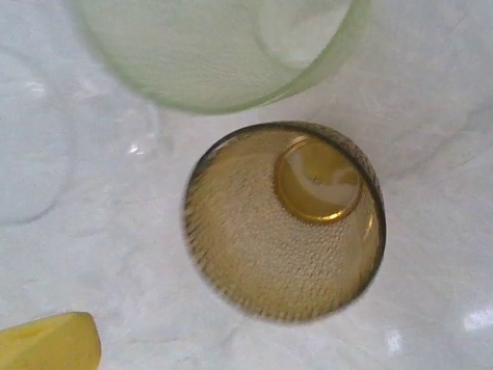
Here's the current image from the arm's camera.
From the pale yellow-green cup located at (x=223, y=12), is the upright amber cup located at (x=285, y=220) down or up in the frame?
down
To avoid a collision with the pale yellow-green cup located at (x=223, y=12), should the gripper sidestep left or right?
right
